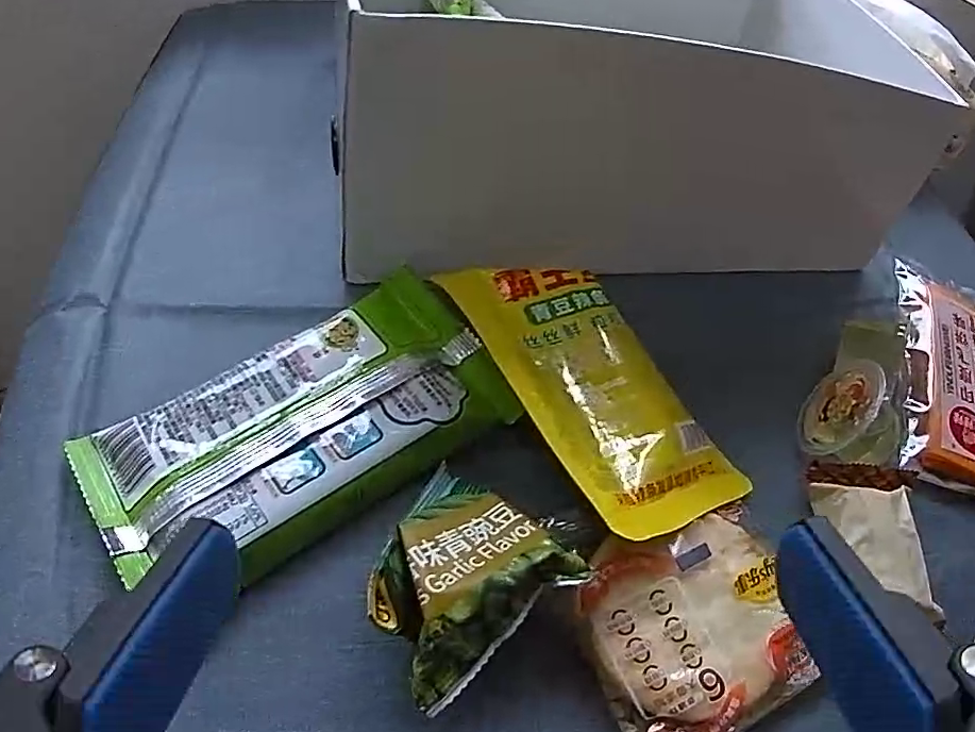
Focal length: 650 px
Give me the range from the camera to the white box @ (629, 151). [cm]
23.9 cm

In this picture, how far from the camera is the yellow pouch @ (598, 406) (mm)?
220 mm

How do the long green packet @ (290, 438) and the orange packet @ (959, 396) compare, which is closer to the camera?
the long green packet

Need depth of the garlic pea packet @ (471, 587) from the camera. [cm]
16.0 cm

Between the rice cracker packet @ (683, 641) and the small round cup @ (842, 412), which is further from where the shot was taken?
the small round cup

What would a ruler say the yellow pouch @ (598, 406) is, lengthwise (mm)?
114 mm

